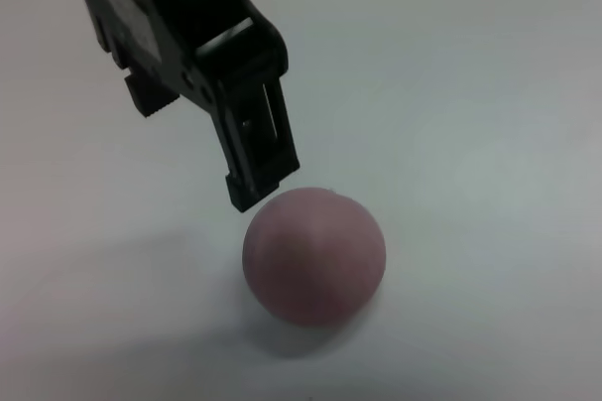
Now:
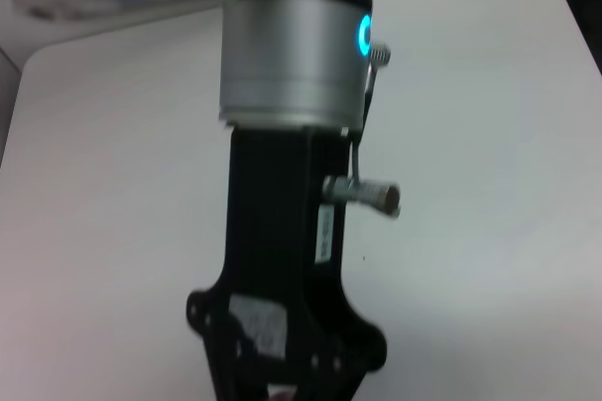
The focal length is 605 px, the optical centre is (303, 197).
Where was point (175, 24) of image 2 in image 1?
out of view
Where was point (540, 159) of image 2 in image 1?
[600, 23]
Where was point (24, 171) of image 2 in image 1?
out of view
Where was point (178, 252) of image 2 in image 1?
[54, 179]
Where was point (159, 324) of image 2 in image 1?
[29, 288]
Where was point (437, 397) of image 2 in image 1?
[444, 389]
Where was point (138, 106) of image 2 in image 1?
out of view
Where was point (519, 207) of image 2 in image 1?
[568, 100]
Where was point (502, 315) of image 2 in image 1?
[540, 265]
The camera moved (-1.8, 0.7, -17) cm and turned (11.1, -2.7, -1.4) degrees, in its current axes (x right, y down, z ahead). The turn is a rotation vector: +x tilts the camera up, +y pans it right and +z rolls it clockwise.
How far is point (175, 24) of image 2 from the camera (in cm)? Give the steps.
In image 1: out of view, so can't triangulate
Depth ≈ 63.1 cm
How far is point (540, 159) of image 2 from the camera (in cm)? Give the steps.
In image 1: (600, 23)
Lens distortion: small
Corrected for the turn = (600, 23) rotated by (-11.1, 2.7, 1.4) degrees = (628, 149)
Shift in x = 628 − 540 = 88 px
Pixels from centre = 628 − 303 = 325 px
Depth = (focal length × move right − pixels from centre × move ahead) ÷ shift = (605 × (-1.8) − 325 × (-17)) ÷ 88 = (-1089 − (-5525)) ÷ 88 = 4436 ÷ 88 = 50.4 cm
